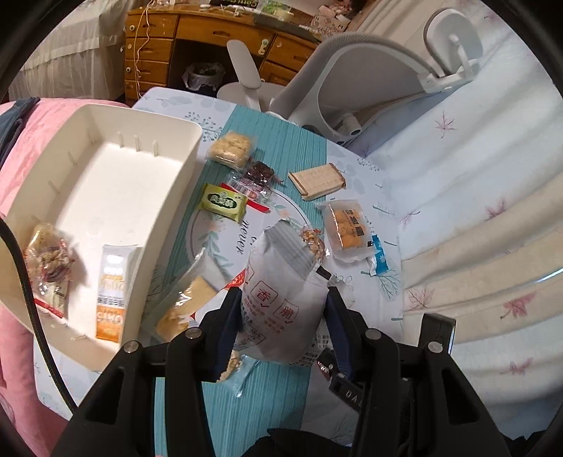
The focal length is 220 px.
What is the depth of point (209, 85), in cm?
110.3
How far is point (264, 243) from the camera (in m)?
0.099
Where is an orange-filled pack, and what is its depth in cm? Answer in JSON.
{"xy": [347, 229], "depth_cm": 34.5}
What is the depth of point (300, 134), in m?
0.453
